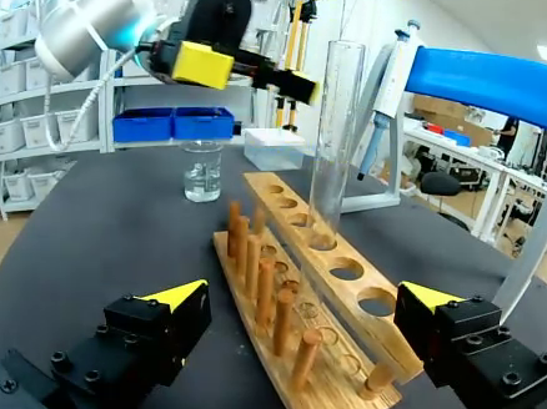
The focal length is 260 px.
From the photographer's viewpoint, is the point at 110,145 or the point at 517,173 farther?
the point at 110,145

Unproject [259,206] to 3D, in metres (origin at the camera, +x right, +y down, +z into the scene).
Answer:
(-0.014, 0.002, 0.248)

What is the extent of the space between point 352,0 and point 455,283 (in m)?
2.942

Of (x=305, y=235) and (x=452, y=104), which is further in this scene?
(x=452, y=104)

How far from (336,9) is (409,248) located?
272.2cm

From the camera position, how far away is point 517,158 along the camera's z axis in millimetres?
3602

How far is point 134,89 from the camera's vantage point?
1.849m

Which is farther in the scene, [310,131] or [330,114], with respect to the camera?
[310,131]

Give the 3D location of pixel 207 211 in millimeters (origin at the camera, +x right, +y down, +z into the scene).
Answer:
(-95, 10, 375)

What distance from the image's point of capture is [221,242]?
28.5 cm

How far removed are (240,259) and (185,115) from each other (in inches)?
80.81

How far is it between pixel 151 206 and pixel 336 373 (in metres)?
0.337

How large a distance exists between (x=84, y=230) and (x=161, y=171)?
0.782 feet

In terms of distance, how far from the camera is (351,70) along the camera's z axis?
11.7cm

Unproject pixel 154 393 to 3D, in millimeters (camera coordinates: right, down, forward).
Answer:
(-87, 130, 134)

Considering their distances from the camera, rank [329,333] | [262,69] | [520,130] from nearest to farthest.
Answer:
[329,333], [262,69], [520,130]

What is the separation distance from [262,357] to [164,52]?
0.249 meters

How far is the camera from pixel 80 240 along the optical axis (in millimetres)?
272

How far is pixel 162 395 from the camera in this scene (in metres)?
0.133

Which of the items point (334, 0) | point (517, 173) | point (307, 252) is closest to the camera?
point (307, 252)

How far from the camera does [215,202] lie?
15.77 inches

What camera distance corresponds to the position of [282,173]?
540mm

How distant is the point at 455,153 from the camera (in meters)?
1.471
